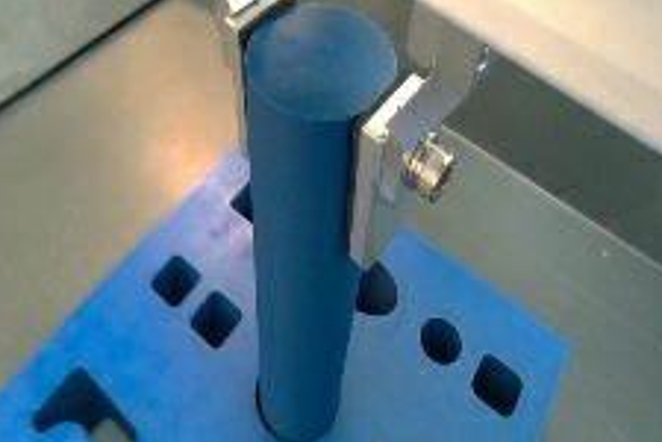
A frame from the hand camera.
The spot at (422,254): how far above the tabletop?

5.0 centimeters.

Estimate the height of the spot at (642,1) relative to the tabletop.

23.6 centimeters.

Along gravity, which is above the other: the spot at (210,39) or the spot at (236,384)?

The spot at (236,384).

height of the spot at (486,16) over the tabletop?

22.7 centimeters.

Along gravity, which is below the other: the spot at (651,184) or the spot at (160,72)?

The spot at (160,72).

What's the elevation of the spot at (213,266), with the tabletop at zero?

5.0 centimeters.

